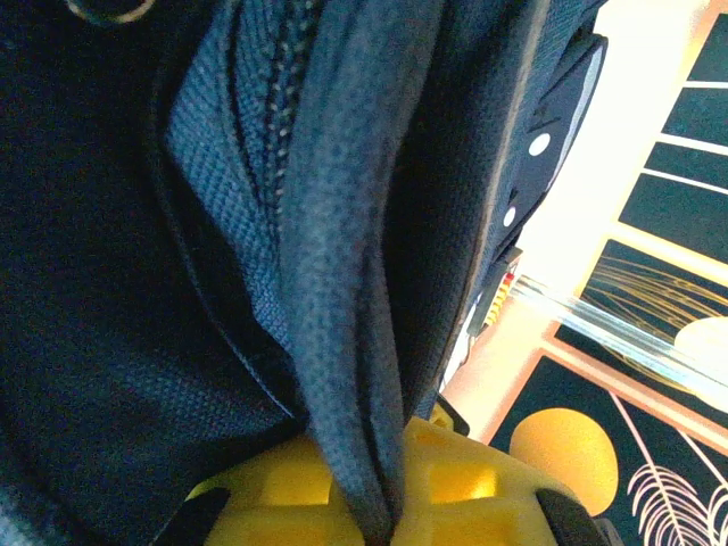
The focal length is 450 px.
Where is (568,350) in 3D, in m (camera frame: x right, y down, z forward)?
(0.399, 0.145, 0.865)

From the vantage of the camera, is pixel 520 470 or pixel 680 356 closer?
pixel 520 470

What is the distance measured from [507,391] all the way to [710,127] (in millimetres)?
539

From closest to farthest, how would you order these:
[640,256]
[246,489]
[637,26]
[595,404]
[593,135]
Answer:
1. [246,489]
2. [637,26]
3. [593,135]
4. [640,256]
5. [595,404]

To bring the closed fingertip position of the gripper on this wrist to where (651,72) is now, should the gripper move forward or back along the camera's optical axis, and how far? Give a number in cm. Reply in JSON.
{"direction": "forward", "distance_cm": 36.8}

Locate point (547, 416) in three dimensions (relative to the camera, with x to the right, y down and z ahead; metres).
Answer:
(0.339, 0.257, 0.816)

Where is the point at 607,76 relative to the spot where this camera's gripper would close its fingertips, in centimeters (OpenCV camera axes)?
(27.0, -25.3, 39.7)

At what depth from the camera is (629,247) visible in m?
0.678

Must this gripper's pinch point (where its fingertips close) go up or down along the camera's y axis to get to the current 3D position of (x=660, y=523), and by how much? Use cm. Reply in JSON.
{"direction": "down", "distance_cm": 36.2}

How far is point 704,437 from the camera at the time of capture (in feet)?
2.483

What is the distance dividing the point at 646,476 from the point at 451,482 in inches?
34.31

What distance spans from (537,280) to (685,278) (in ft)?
0.922

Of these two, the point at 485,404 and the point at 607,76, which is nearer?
the point at 607,76

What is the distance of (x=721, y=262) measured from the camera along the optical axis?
59.4 centimetres

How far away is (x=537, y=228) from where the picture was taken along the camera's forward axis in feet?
2.542

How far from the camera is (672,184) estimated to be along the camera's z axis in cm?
54.9

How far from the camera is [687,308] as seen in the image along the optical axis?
0.702 meters

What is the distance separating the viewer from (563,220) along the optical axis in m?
0.719

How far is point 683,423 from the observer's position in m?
0.772

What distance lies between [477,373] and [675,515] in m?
0.374

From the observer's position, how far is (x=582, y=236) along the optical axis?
72.1cm

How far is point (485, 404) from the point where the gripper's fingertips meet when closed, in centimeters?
81.0

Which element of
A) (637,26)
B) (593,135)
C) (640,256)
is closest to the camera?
(637,26)

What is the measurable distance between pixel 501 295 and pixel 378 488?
667mm

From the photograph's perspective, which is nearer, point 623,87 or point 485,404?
point 623,87

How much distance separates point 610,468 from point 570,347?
219 mm

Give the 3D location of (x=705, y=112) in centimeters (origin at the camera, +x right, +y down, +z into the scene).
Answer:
(35.6, -16.9, 46.0)
